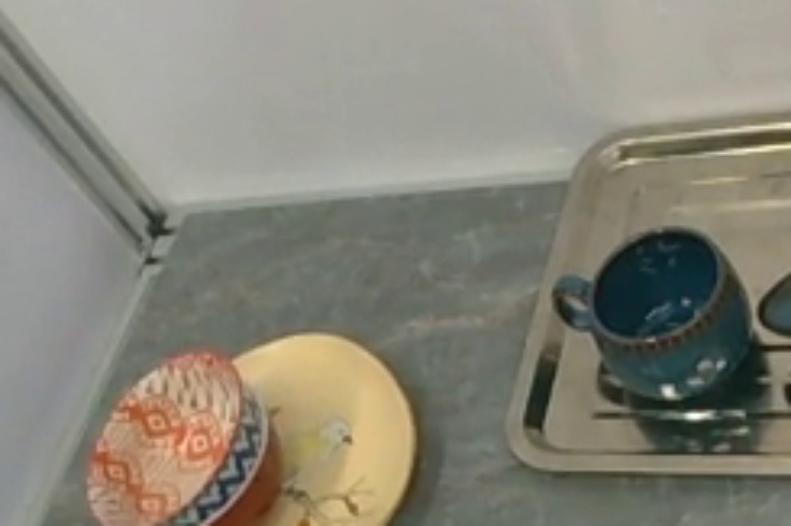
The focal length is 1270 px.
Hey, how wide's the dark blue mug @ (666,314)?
It's about 8.1 cm across.
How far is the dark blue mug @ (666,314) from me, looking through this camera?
That's 70.4 cm.
